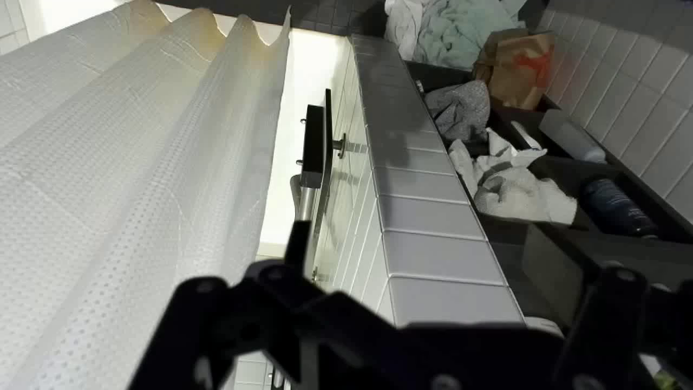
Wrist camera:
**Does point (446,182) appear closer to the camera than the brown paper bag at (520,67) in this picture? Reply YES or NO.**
YES

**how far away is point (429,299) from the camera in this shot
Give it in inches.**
16.3

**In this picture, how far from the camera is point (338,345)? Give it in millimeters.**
84

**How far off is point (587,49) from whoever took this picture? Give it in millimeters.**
1004

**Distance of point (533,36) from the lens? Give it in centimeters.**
100.9

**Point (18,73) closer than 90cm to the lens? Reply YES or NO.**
YES

